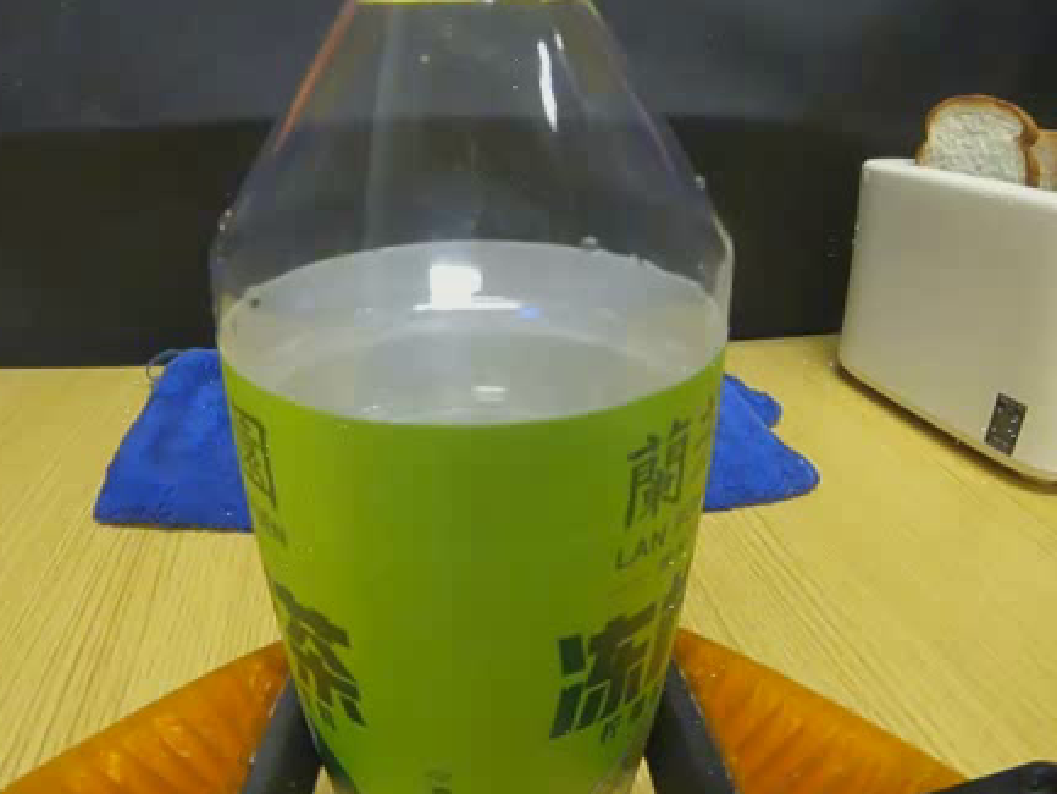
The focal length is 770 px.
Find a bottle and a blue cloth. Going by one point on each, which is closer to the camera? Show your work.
Bottle: pixel (477, 250), depth ≈ 7.0 cm
Blue cloth: pixel (172, 482), depth ≈ 31.9 cm
Comparison: 7.0 < 31.9
Answer: bottle
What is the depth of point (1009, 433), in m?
0.304
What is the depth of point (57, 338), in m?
0.462
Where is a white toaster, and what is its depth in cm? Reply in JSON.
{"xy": [1028, 287], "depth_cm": 29.0}
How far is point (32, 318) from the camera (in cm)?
45.6
